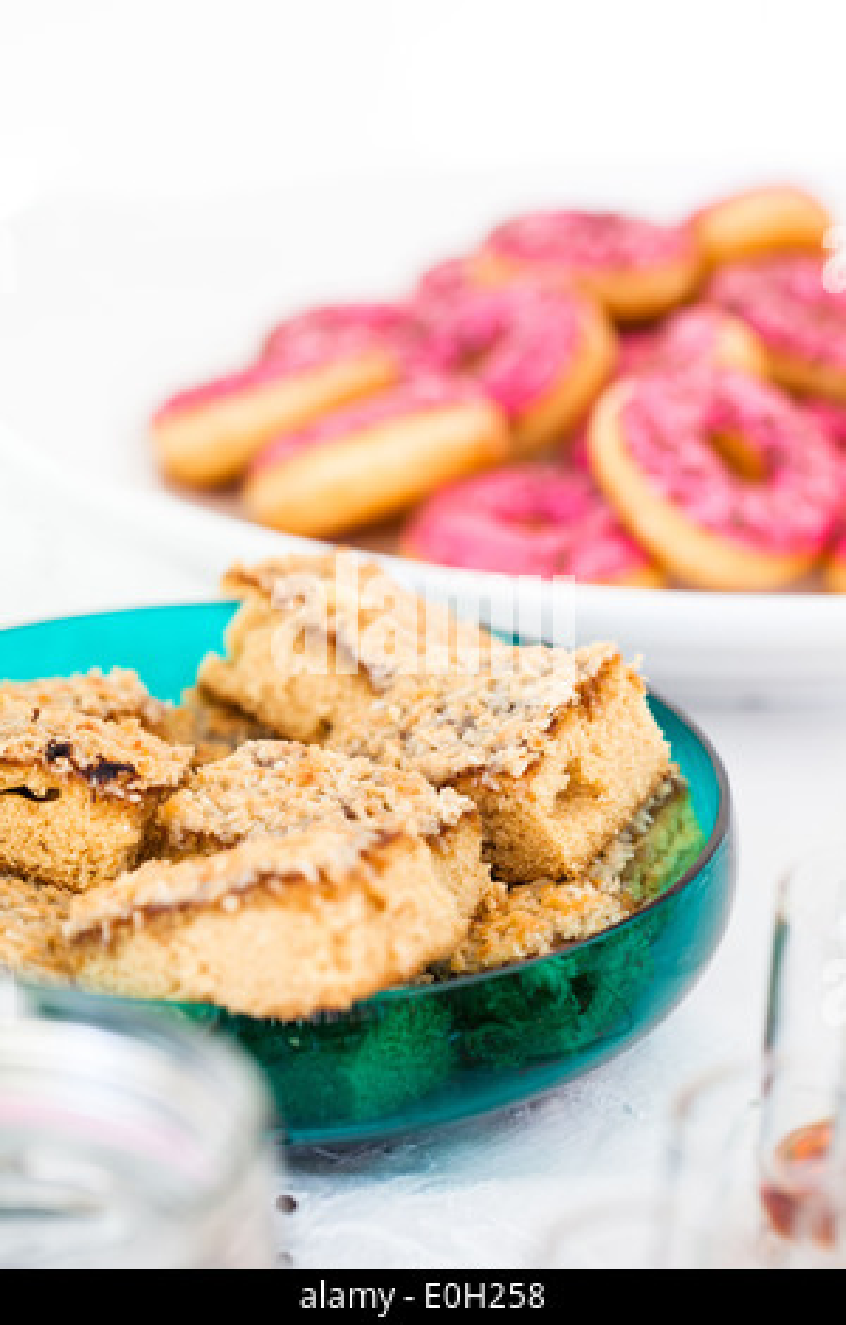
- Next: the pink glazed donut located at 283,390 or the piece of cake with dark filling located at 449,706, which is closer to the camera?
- The piece of cake with dark filling
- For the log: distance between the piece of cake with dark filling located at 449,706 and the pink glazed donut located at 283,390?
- 29.5 cm
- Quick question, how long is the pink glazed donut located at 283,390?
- 8.1 cm
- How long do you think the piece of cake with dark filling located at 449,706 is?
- 8.4 cm
